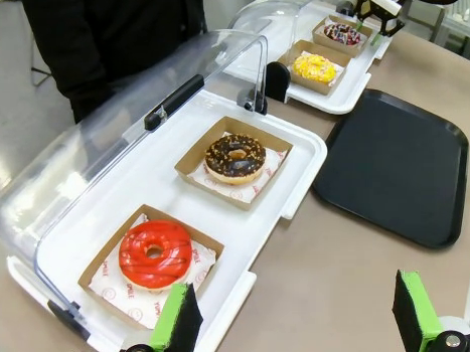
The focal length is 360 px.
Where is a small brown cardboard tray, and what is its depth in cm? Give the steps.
Location: (187, 165)
Endpoints: (197, 142), (272, 179)
Span in pixels = sqrt((272 - 197)^2 + (179 - 142)^2) = 84 px
Real span: about 13.2 cm
Depth = focal length * real span / span in pixels = 360 * 13.2 / 84 = 56.6 cm
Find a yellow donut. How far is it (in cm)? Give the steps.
Location: (314, 67)
Endpoints: (294, 62), (335, 72)
Span in pixels = sqrt((335 - 294)^2 + (72 - 62)^2) = 42 px
Real span: about 8.7 cm
Depth = focal length * real span / span in pixels = 360 * 8.7 / 42 = 74.6 cm
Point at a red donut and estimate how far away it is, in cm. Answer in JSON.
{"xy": [156, 251], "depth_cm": 41.9}
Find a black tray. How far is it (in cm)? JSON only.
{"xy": [393, 170], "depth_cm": 60.7}
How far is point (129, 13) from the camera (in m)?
0.539
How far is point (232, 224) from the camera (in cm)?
49.1
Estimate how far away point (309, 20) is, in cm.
92.1
